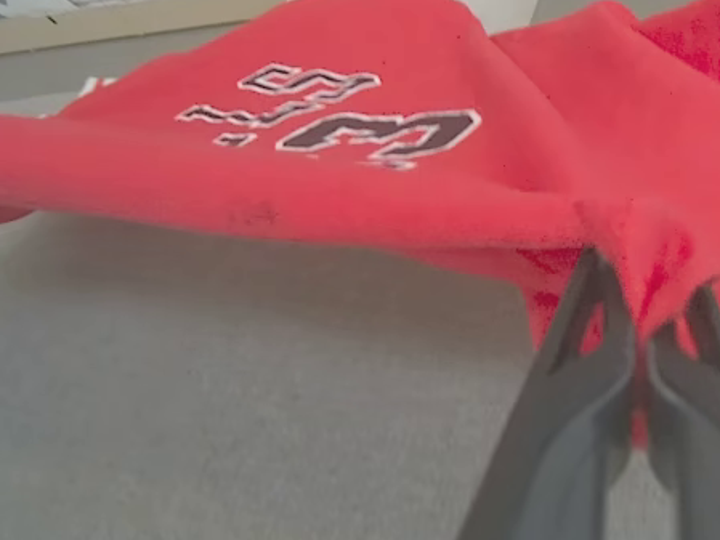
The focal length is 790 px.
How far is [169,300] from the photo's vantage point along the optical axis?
1.234 ft

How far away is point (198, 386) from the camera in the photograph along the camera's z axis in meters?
0.336

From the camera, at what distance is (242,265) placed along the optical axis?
1.181 ft

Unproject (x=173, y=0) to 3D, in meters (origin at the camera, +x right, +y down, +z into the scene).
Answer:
(-0.274, -0.410, 1.293)

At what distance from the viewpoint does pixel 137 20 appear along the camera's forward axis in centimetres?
138.1

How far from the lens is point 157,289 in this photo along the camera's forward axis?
38.4cm

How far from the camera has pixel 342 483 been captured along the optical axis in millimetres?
275

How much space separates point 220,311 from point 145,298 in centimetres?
4.8

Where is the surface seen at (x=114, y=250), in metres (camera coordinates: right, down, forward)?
(-0.109, -0.011, 0.420)

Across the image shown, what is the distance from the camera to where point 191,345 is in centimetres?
35.1

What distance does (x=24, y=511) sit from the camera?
0.355 metres
